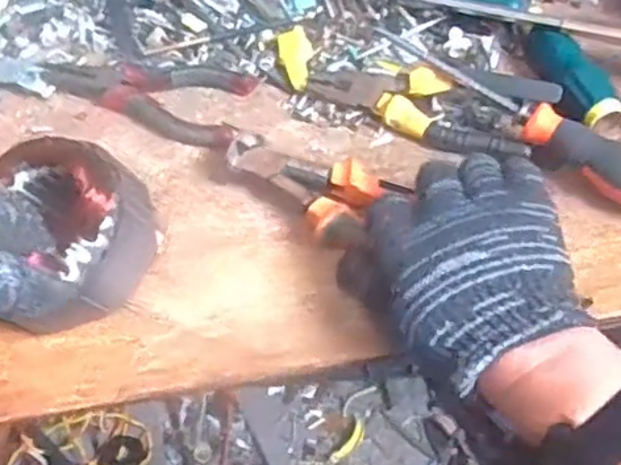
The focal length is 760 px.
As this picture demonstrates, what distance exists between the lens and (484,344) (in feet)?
1.197

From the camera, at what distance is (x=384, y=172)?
498 millimetres

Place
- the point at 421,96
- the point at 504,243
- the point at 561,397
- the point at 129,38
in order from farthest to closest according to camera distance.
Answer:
the point at 129,38
the point at 421,96
the point at 504,243
the point at 561,397

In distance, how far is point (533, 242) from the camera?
1.267ft

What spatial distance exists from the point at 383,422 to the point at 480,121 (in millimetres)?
756

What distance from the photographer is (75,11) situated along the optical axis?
0.589 metres

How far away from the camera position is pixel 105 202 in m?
0.406

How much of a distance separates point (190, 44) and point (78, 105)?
0.303 feet

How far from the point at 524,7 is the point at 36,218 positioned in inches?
13.95

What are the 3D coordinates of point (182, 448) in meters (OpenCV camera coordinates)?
(-0.199, 0.335, 1.180)

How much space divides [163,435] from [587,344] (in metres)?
0.945

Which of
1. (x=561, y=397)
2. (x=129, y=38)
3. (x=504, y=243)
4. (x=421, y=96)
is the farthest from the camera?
(x=129, y=38)

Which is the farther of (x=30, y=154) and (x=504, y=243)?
(x=30, y=154)

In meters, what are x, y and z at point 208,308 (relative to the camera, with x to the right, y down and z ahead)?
(-0.062, 0.046, 0.461)

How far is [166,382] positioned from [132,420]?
0.797 metres

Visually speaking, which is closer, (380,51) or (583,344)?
(583,344)

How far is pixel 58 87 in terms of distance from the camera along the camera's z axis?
1.794 ft

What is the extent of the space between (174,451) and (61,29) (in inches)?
30.47

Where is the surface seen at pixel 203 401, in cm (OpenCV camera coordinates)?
(-17.1, 27.0, 121.6)

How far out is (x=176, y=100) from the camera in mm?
533

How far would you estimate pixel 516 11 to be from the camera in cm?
52.7

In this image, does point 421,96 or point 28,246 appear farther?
point 421,96

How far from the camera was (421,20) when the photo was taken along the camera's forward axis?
56.6 cm
